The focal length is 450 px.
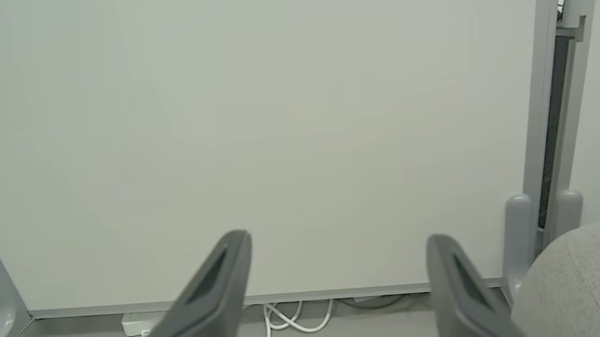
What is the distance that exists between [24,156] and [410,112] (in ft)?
2.049

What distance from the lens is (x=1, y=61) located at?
71.5cm

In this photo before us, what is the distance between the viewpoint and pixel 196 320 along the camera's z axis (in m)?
0.078

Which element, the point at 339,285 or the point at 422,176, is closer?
the point at 422,176

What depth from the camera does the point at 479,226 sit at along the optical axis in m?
0.713

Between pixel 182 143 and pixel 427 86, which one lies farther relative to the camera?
pixel 182 143

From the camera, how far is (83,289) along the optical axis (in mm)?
862

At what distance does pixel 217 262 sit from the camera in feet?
0.317

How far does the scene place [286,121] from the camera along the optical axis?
0.692 meters

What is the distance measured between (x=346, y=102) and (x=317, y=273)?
1.014ft

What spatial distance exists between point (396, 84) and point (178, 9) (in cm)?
31.8

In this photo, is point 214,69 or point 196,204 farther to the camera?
point 196,204

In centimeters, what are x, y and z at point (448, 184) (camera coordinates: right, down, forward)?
(23.6, 2.6, 69.4)

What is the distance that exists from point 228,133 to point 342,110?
0.584 feet

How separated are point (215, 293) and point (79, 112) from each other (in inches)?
28.58

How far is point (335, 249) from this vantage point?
0.761 metres

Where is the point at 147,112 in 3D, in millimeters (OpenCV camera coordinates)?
(-231, -82, 715)

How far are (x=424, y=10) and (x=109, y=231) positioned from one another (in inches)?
24.62

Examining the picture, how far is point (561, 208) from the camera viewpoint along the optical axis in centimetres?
67.8

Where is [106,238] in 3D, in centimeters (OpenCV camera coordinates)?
(-34.2, 12.6, 80.9)

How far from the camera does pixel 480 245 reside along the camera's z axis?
724mm
